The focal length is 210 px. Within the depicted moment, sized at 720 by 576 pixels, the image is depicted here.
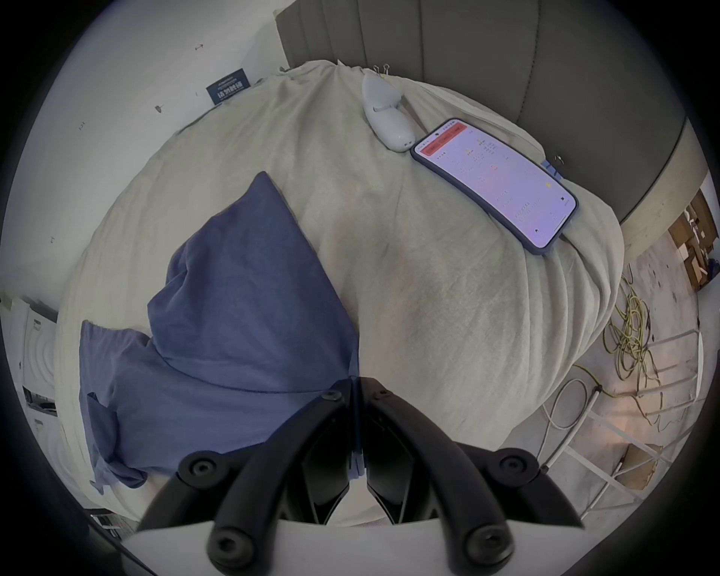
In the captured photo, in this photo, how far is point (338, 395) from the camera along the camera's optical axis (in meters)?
0.08

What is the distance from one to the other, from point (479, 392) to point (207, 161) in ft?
1.45

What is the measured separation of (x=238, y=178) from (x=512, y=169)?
0.30m

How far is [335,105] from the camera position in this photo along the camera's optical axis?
0.773 feet

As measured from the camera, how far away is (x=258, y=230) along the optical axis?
16.5 cm

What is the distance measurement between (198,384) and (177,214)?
0.767 feet

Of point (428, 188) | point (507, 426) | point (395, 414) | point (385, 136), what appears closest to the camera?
point (395, 414)

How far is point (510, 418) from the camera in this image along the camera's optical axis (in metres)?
0.10

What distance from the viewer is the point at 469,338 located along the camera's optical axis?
0.12 m

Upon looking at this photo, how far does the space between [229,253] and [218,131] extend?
1.204ft

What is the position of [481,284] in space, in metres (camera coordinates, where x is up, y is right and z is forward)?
(0.003, 0.083, 0.131)

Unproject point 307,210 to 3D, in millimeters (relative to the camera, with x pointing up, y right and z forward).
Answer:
(67, -45, 172)

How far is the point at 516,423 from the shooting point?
103 millimetres

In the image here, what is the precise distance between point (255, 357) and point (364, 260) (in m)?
0.11

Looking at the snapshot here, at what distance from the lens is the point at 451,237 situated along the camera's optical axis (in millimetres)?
146

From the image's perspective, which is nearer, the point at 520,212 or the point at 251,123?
the point at 520,212

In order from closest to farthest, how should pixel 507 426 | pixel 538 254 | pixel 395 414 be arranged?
pixel 395 414
pixel 507 426
pixel 538 254

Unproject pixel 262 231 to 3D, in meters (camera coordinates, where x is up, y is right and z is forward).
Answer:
(0.048, -0.083, 0.164)

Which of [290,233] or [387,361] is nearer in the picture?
[387,361]

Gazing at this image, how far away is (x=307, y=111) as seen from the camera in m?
0.23

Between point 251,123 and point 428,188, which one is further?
point 251,123

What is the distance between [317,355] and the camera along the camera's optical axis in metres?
0.13

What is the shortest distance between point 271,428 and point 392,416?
0.10 metres
